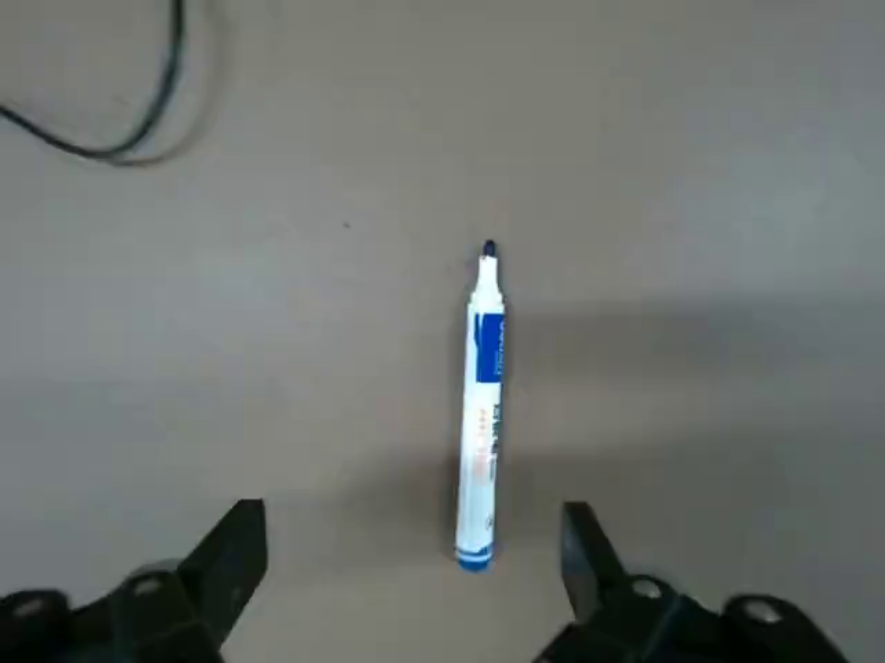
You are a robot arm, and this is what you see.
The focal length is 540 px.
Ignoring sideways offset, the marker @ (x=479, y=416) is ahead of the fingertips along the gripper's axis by 0.07m.
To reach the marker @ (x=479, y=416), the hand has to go right.
